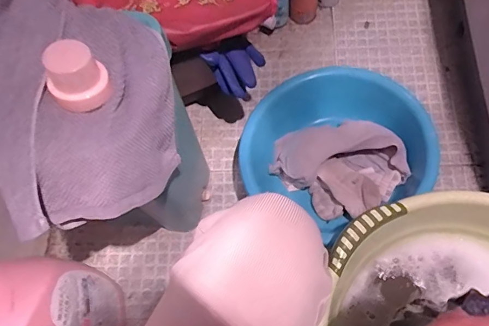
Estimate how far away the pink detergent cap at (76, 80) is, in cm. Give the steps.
Edges: (76, 40), (76, 112)
True size ≈ 7.4 cm
Size in the image = 112 - 40 = 72 px
Focal length ≈ 410 px
Distance = focal length × true size / size in the image = 410 × 7.4 / 72 = 42.1 cm
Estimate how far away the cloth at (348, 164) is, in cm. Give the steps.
Edges: (269, 170), (410, 170)
True size ≈ 26.3 cm
Size in the image = 410 - 269 = 141 px
Distance = focal length × true size / size in the image = 410 × 26.3 / 141 = 76.5 cm
